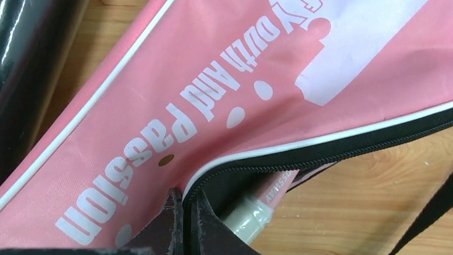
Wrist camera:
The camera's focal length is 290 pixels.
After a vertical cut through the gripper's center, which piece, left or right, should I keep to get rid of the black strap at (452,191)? Left
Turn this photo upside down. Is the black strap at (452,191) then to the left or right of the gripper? Left
